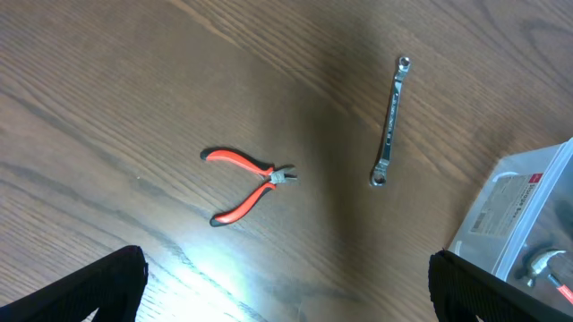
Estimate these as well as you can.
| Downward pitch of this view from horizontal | 81 deg |
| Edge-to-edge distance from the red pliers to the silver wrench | 3.6 in |
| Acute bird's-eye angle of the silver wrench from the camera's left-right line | 75 deg |
